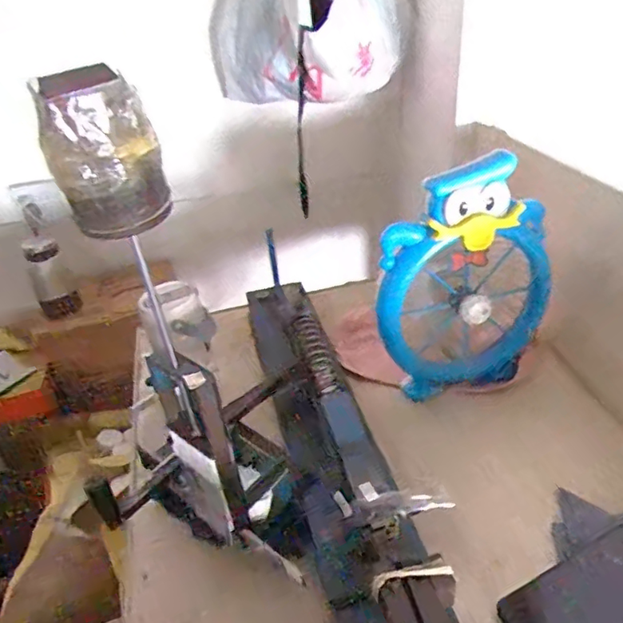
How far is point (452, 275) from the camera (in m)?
0.65
